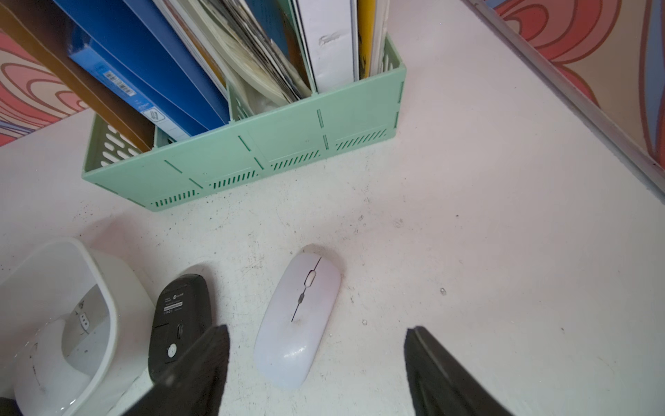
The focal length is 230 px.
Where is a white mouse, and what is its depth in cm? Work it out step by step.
Pixel: (301, 304)
Opposite edges: (267, 308), (324, 330)
Apparent span = √((324 - 267)² + (330 - 308)²) = 61 px
Physical span ≈ 5.7 cm
Depth = focal length × physical span / apparent span = 230 × 5.7 / 61 = 21.5 cm
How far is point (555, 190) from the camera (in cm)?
23.2
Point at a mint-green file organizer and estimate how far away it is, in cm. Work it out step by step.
Pixel: (331, 123)
Opposite edges: (82, 175), (402, 89)
Apparent span = √((402 - 82)² + (175 - 89)²) = 331 px
Physical span ≈ 32.7 cm
Depth = focal length × physical span / apparent span = 230 × 32.7 / 331 = 22.7 cm
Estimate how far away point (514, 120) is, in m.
0.27
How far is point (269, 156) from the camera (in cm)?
26.5
